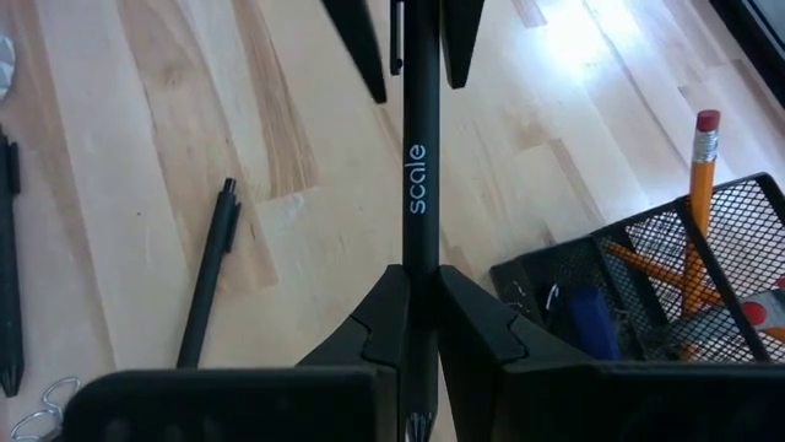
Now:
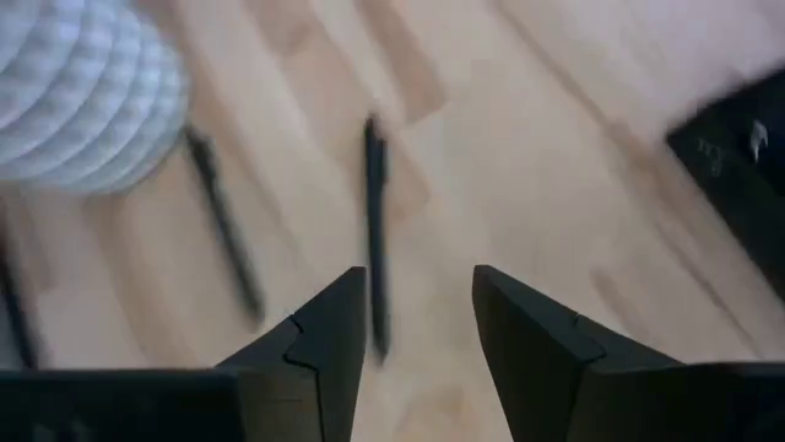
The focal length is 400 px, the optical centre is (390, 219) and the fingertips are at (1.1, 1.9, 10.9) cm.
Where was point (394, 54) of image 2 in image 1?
[275, 123]
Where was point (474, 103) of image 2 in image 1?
[339, 195]
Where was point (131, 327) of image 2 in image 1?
out of view
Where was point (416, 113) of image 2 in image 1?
[281, 189]
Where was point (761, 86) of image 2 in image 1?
[561, 247]
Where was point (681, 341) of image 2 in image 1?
out of view
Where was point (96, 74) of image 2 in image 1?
out of view
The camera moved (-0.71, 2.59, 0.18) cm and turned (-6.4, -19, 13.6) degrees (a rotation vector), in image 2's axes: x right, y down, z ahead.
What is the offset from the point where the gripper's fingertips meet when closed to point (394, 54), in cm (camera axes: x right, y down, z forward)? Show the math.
Match in image 1: (275, 123)
Lens distortion: small
Corrected for the turn = (275, 123) rotated by (6.4, 19, -13.6) degrees = (384, 94)
Disparity in y = 94 − 54 = 40 px
Pixels from centre = 94 − 219 = -125 px
Depth = (focal length × move down − pixels from centre × move ahead) ÷ disparity = (400 × 2.59 − (-125) × 0.18) ÷ 40 = (1036 − (-22.5)) ÷ 40 = 1058.5 ÷ 40 = 26.5 cm
Right of the camera = (x − centre x) × depth ÷ focal length = (394 − 390) × 26.5 ÷ 400 = 0.3 cm
Down from the camera = (y − centre y) × depth ÷ focal length = (54 − 219) × 26.5 ÷ 400 = -10.9 cm
Offset = (right, down, depth) − fingertips = (0.3, -10.9, 26.5) − (1.1, 1.9, 10.9) = (-0.8, -12.8, 15.6) cm
Would closing now pinch that exact spot? no
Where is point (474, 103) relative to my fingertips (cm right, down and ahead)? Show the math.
Match in image 1: (339, 195)
Lens distortion: small
Corrected for the turn = (339, 195) rotated by (6.4, 19, -13.6) degrees = (462, 146)
Disparity in y = 146 − 103 = 43 px
Pixels from centre = 146 − 219 = -73 px
Depth = (focal length × move down − pixels from centre × move ahead) ÷ disparity = (400 × 2.59 − (-73) × 0.18) ÷ 43 = (1036 − (-13.14)) ÷ 43 = 1049.14 ÷ 43 = 24.4 cm
Right of the camera = (x − centre x) × depth ÷ focal length = (474 − 390) × 24.4 ÷ 400 = 5.1 cm
Down from the camera = (y − centre y) × depth ÷ focal length = (103 − 219) × 24.4 ÷ 400 = -7.1 cm
Offset = (right, down, depth) − fingertips = (5.1, -7.1, 24.4) − (1.1, 1.9, 10.9) = (4.0, -9.0, 13.5) cm
Would closing now pinch that exact spot? no
